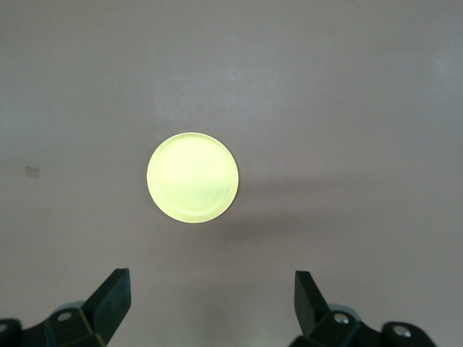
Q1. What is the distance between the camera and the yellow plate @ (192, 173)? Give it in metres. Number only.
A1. 0.576

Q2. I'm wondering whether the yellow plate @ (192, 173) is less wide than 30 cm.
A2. yes

